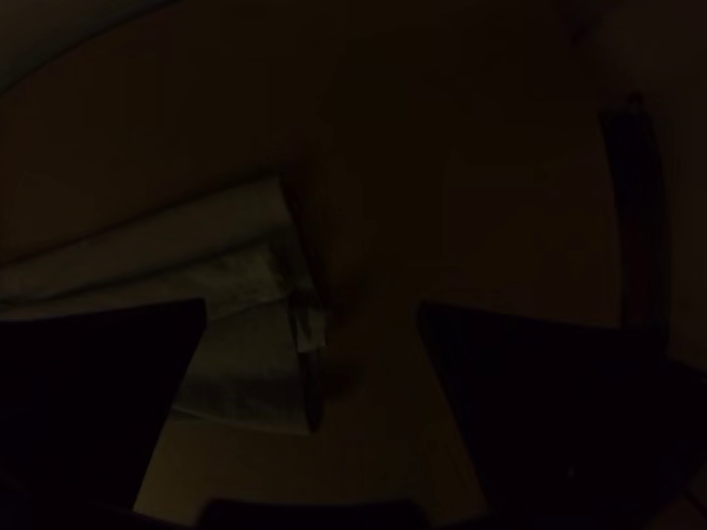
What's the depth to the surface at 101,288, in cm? It's roughly 23.0 cm from the lens.
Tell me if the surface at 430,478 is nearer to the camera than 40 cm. Yes
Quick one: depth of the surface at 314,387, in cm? The camera is 24.8 cm from the surface at 314,387.
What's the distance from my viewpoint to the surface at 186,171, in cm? Its depth is about 22.7 cm.
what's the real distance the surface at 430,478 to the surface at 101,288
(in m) Approximately 0.341 m.
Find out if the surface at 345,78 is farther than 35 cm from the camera No
